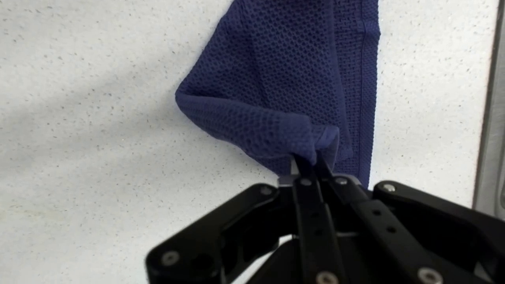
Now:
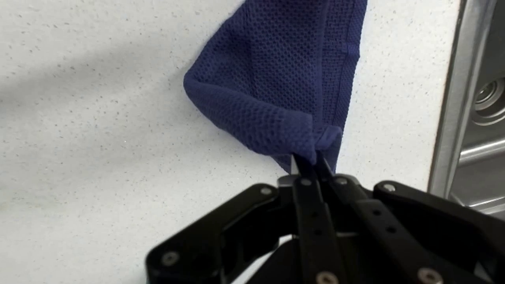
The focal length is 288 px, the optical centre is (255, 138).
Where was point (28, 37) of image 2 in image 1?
[11, 25]
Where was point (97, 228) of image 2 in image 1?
[101, 239]
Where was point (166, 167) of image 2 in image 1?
[169, 168]
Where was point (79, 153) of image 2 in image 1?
[75, 154]
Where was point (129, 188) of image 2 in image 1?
[131, 193]
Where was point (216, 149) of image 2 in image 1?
[224, 146]
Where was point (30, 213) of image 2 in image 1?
[30, 222]
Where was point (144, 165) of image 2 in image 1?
[146, 166]
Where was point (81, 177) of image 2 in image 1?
[80, 182]
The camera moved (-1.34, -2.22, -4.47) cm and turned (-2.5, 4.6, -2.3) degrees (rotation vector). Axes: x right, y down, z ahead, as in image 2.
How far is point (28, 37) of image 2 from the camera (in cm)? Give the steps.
Match in image 1: (11, 25)
Lens distortion: small
Corrected for the turn = (11, 25) rotated by (2.5, -4.6, 2.3) degrees = (-32, -10)
Disparity in x = -32 - 28 = -60 px
Pixels from centre = -32 - 255 = -287 px
Depth = (focal length * move right - pixels from centre * move ahead) / disparity = (288 * (-1.34) - (-287) * (-4.47)) / (-60) = (-385.92 - 1282.89) / (-60) = -1668.81 / (-60) = 27.8 cm
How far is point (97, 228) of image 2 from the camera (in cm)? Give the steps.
Match in image 1: (101, 239)
Lens distortion: small
Corrected for the turn = (101, 239) rotated by (2.5, -4.6, 2.3) degrees = (68, 223)
Disparity in x = 68 - 97 = -29 px
Pixels from centre = 68 - 255 = -187 px
Depth = (focal length * move right - pixels from centre * move ahead) / disparity = (288 * (-1.34) - (-187) * (-4.47)) / (-29) = (-385.92 - 835.89) / (-29) = -1221.81 / (-29) = 42.1 cm
